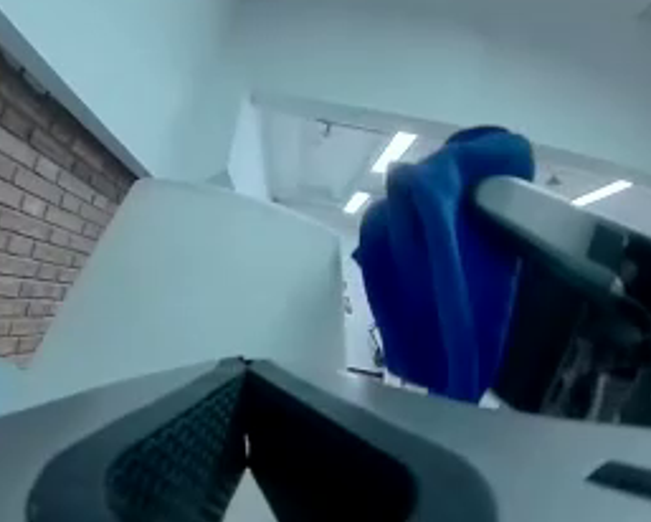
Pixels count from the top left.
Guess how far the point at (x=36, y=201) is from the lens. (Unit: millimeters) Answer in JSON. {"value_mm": 883}
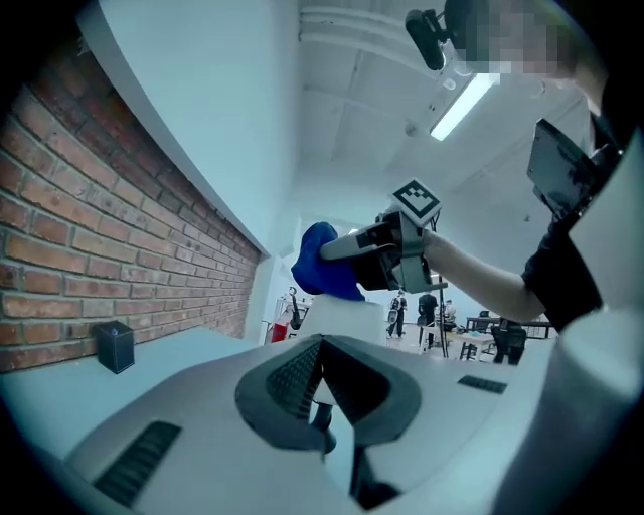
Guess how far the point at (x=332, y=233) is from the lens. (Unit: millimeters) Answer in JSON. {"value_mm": 248}
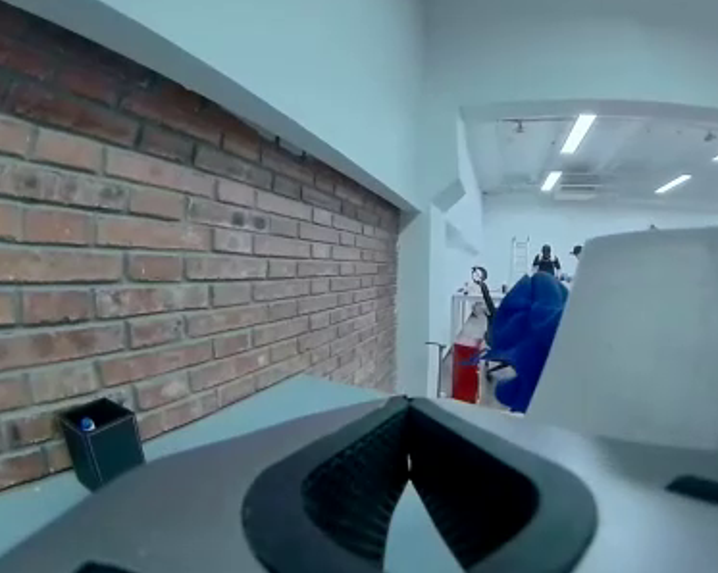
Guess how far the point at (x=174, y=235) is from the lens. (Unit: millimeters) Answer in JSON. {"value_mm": 538}
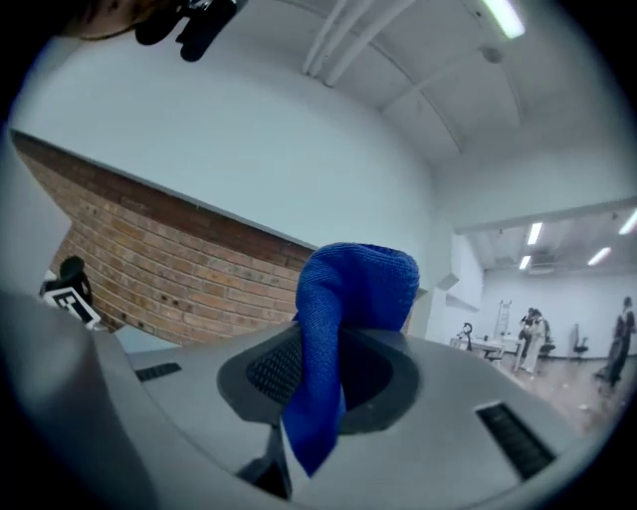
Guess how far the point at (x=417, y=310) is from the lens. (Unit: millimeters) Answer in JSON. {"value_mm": 1364}
